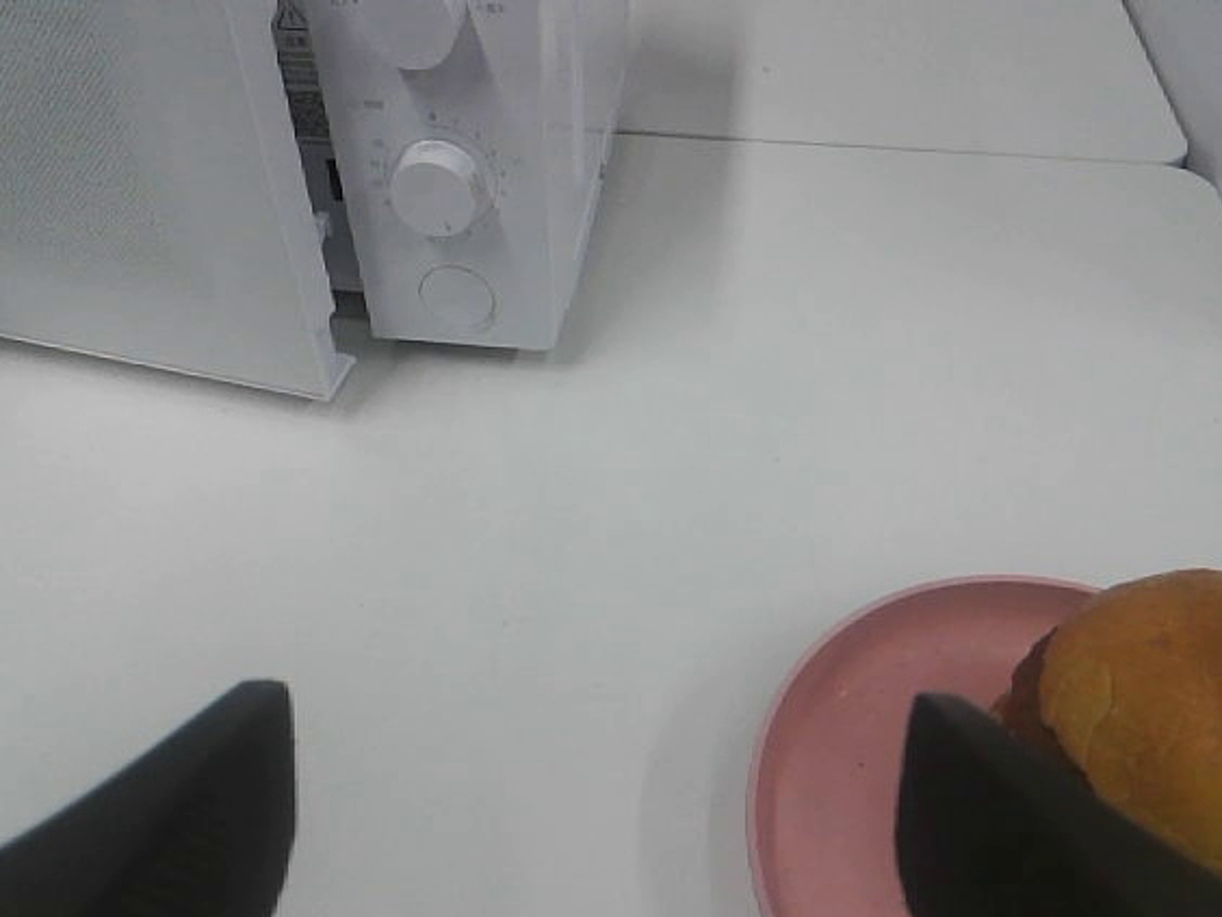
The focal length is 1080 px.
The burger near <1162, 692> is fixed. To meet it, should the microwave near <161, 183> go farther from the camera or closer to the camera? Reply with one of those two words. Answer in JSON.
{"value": "closer"}

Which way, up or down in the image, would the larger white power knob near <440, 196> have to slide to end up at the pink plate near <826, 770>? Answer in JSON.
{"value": "down"}

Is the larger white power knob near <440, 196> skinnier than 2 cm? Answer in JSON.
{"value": false}

